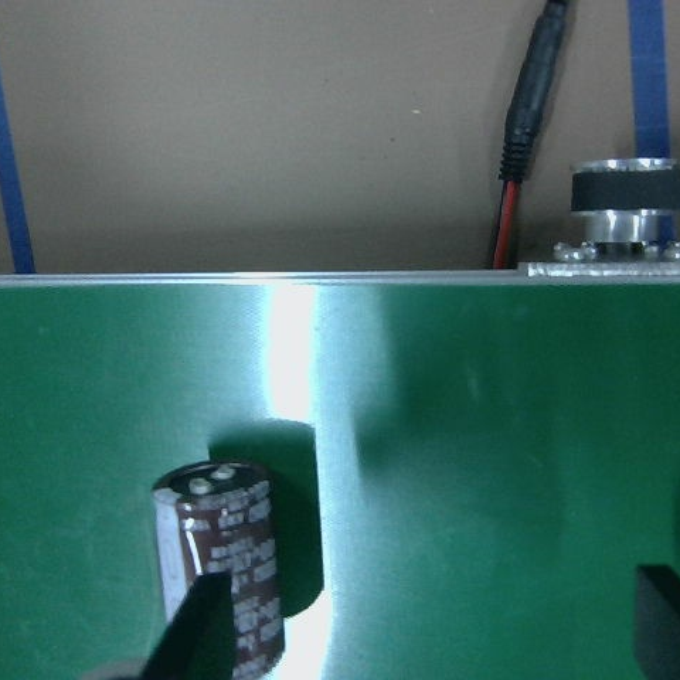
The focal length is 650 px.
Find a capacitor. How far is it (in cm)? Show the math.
Pixel: (214, 530)
Endpoints: (161, 577), (276, 566)
Apparent size = sqrt((276 - 161)^2 + (577 - 566)^2) = 116 px
Real size ≈ 3.1 cm
Distance from the camera = focal length * real size / apparent size = 650 * 3.1 / 116 = 17.4 cm
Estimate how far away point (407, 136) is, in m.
0.225
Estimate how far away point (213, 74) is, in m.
0.238
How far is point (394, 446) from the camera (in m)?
0.174
